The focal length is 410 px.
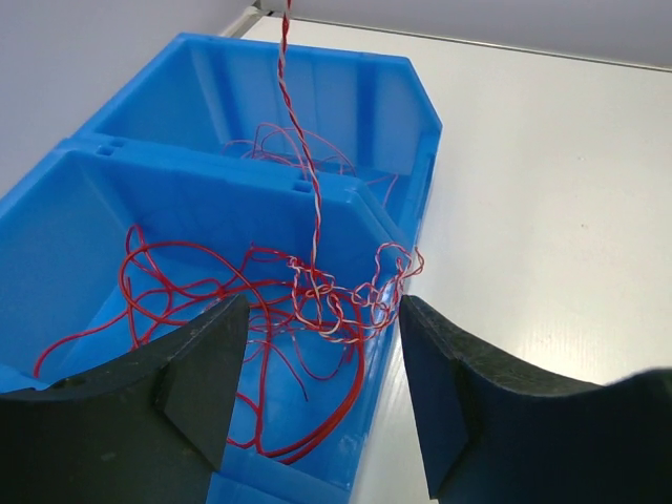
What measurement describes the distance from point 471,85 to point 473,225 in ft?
0.733

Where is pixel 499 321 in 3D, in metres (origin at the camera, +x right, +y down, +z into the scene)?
(0.119, 0.047, 0.303)

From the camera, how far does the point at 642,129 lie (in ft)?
1.407

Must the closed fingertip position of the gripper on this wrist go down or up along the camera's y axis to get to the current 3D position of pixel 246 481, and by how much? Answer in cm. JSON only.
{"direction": "down", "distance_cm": 6.6}

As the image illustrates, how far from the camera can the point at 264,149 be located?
1.388ft

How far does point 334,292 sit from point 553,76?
0.414 m

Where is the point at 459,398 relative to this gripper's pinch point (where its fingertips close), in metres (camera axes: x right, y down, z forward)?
(0.030, 0.012, -0.068)

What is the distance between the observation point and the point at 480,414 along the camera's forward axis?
0.069m

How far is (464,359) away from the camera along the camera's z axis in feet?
0.282

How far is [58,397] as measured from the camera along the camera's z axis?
0.058 metres

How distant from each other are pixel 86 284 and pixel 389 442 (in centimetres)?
24.1

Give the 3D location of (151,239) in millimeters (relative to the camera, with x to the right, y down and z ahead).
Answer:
(-149, -14, 325)

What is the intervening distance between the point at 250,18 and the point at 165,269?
483 mm

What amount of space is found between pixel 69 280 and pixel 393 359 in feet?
0.764

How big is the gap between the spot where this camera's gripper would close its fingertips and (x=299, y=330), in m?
0.155

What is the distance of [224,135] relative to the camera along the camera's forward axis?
42.2 cm

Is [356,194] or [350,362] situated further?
[350,362]

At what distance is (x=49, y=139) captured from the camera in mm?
406

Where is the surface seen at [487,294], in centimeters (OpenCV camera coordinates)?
(11.5, 2.8, 31.8)

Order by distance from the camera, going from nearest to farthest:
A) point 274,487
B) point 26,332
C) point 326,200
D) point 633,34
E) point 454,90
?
point 274,487 < point 326,200 < point 26,332 < point 454,90 < point 633,34

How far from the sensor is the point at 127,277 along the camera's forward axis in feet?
1.040

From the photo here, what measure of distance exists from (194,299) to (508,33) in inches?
22.27

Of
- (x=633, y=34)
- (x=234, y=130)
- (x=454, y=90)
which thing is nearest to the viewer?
(x=234, y=130)

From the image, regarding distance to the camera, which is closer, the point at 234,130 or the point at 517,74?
the point at 234,130

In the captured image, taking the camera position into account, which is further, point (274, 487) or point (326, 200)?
point (326, 200)

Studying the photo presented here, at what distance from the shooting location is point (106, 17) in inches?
16.82

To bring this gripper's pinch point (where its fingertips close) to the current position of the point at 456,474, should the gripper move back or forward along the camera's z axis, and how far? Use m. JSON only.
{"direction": "back", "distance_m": 0.065}
